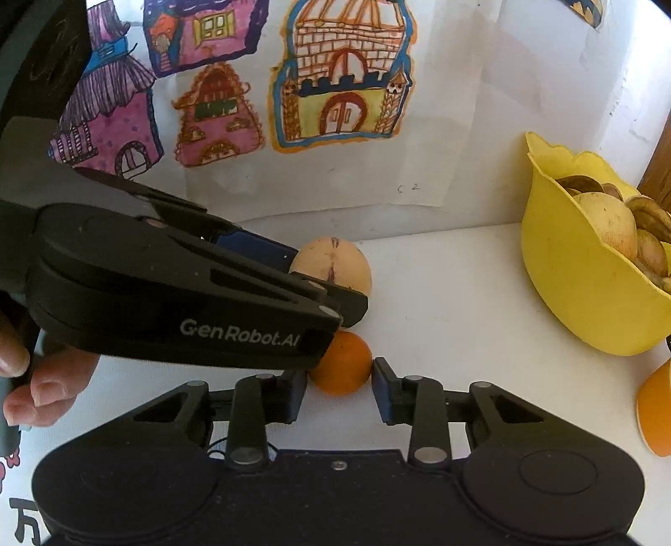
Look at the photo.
please estimate depth for the small orange at (342,363)
Give it in cm. Digits only.
14.6
Which is further into the scene, pixel (271,360) or pixel (503,51)?
pixel (503,51)
how about the melon at (335,262), is it farther than 10 cm from the camera
Yes.
Estimate depth: pixel (137,403). Give it in cm. Digits only.
14.0
Which one's further back, pixel (490,140) or pixel (200,430)?
pixel (490,140)
Distance, the melon at (335,262) to the small orange at (342,363) in cm? Digits only.
5.0
Compute the depth of pixel (474,165) in camera coordinates. Give it in cm. Digits only.
21.9
